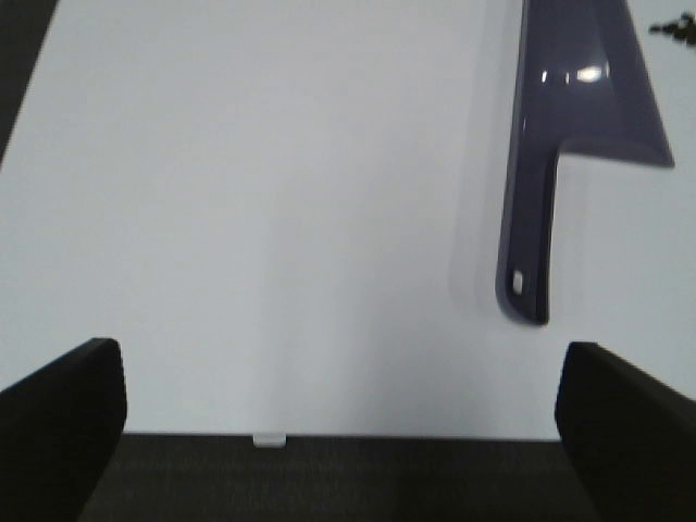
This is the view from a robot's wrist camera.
the dustpan at x=582, y=88 ↔ the surface at x=233, y=362 distance	12.6 inches
camera depth of the surface at x=386, y=207	14.9 inches
depth at the surface at x=665, y=237	14.4 inches
